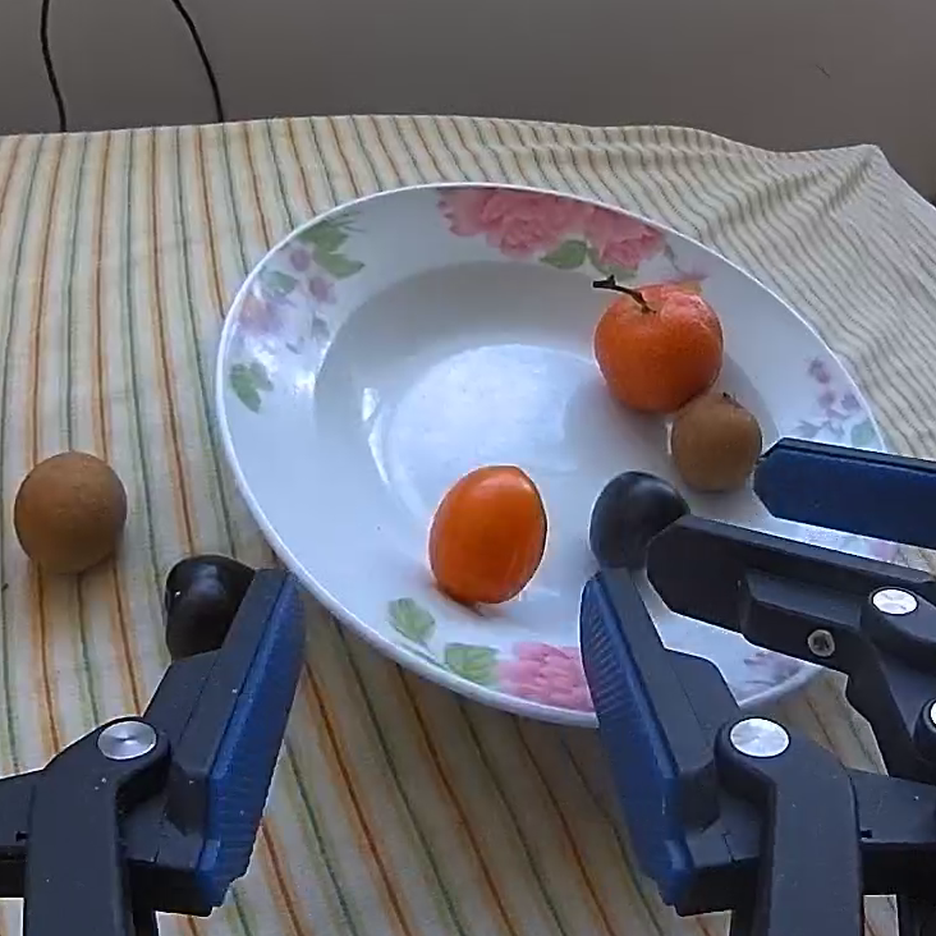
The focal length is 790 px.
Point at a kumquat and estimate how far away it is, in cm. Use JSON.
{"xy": [487, 535], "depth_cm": 15.2}
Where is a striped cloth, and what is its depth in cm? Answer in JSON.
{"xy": [431, 879], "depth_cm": 12.5}
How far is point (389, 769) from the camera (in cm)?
14.1
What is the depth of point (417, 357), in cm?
21.8
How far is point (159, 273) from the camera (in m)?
0.23
